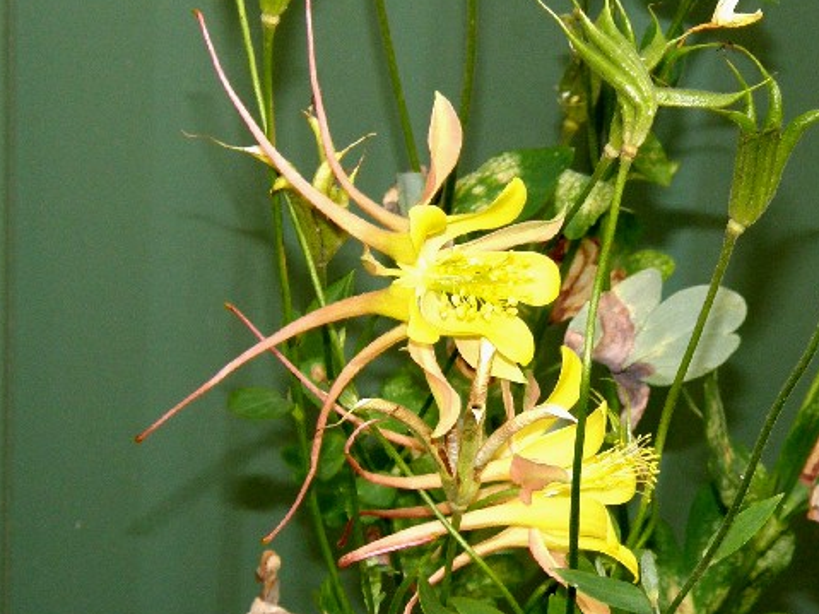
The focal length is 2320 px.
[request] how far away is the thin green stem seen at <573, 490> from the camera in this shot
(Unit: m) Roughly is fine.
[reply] 0.35 m
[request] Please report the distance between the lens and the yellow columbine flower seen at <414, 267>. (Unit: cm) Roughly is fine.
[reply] 38 cm
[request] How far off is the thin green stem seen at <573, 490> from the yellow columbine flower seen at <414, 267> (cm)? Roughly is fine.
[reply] 5 cm
